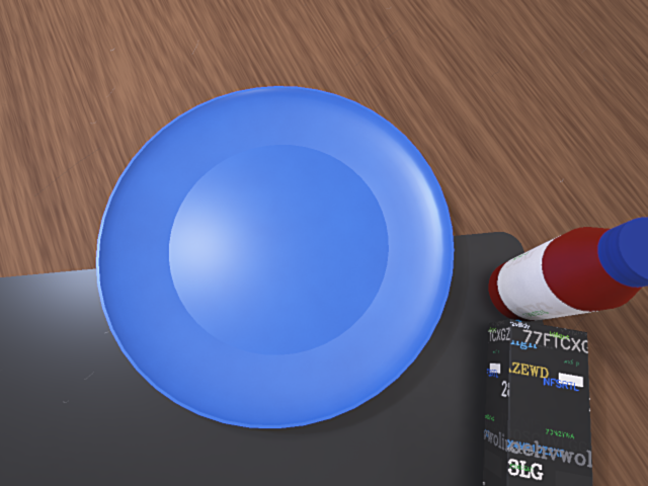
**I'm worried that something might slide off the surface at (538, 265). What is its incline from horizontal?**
Approximately 90 deg

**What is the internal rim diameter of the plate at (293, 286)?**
Approximately 0.249 m

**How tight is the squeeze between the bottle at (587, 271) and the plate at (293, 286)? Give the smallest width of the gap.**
Approximately 0.034 m

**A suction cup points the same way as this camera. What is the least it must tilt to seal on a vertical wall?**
Approximately 73 deg

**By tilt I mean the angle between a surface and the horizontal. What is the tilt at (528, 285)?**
Approximately 90 deg

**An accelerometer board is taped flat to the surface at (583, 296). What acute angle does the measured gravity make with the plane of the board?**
Approximately 22 deg

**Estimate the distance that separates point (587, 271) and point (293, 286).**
Approximately 0.177 m

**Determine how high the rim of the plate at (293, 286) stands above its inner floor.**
Approximately 0.018 m

